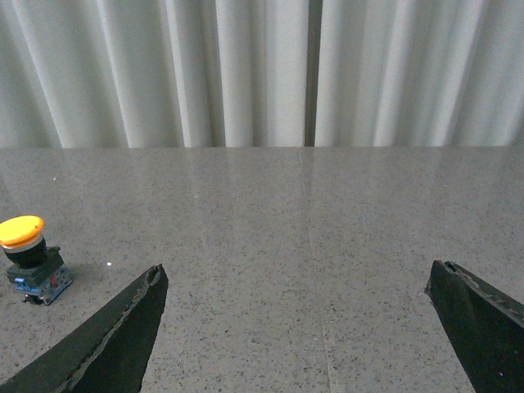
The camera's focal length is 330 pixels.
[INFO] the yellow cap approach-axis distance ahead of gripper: 135 mm
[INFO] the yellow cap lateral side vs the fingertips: left
